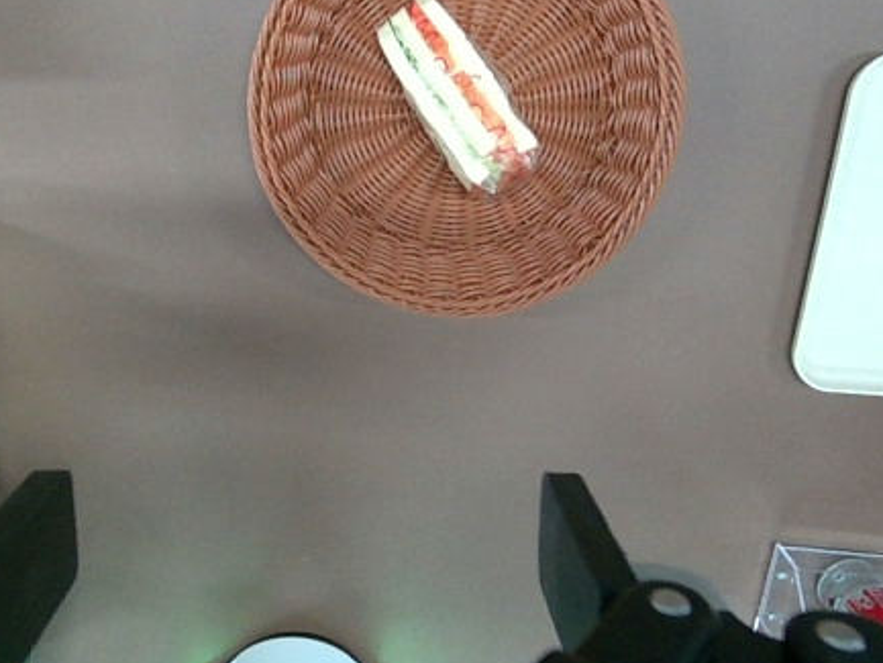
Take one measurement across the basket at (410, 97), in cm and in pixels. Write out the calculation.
True size ≈ 29.0 cm
Endpoints: (249, 97), (682, 97)
Size in the image = 682 − 249 = 433 px
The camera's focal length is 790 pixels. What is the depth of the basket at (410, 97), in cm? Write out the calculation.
Distance = focal length × true size ÷ size in the image = 790 × 29.0 ÷ 433 = 52.9 cm
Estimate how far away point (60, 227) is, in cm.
62.2
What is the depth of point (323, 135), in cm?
58.6
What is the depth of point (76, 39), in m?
0.586
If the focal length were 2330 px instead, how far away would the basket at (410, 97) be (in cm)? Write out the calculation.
Distance = focal length × true size ÷ size in the image = 2330 × 29.0 ÷ 433 = 156.1 cm
